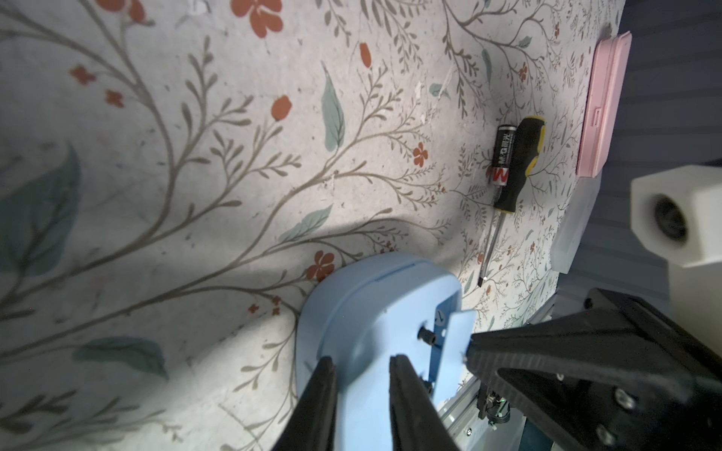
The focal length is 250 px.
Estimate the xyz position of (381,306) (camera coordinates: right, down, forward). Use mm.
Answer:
(8, 29, 98)

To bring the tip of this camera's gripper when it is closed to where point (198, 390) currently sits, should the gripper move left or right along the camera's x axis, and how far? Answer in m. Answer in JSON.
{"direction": "left", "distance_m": 0.060}

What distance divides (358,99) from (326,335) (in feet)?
0.32

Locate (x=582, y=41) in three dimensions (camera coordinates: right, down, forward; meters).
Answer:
(0.284, -0.220, 0.322)

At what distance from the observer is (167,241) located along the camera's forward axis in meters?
0.08

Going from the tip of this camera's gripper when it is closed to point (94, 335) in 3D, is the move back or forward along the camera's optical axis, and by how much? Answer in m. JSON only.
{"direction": "back", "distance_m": 0.024}

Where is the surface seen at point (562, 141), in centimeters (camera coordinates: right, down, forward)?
(28.6, -11.1, 35.7)

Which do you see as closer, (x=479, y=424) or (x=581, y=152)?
(x=479, y=424)

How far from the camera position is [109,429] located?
78 mm

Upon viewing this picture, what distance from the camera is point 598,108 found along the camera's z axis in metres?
0.39

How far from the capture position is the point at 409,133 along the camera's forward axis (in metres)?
0.14

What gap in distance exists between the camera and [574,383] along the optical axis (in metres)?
0.13

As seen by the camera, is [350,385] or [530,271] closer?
[350,385]

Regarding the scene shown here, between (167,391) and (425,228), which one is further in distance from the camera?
(425,228)

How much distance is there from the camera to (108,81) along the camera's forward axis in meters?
0.06

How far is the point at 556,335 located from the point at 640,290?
576 mm

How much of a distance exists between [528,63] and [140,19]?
0.28 metres

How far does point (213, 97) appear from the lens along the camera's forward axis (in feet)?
0.26

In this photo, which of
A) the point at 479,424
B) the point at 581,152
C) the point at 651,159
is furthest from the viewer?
the point at 651,159

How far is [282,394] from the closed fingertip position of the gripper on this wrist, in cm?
5.0

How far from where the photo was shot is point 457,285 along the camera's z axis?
12.8 cm

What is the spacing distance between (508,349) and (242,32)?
166mm

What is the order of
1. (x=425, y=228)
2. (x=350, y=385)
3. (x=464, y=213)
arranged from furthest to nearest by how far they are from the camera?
(x=464, y=213) → (x=425, y=228) → (x=350, y=385)

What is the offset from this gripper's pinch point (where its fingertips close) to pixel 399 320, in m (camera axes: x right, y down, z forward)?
(0.016, -0.014, 0.008)

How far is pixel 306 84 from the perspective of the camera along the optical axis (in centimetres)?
9.7

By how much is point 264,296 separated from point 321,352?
0.102 ft

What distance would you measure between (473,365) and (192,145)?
15.6 cm
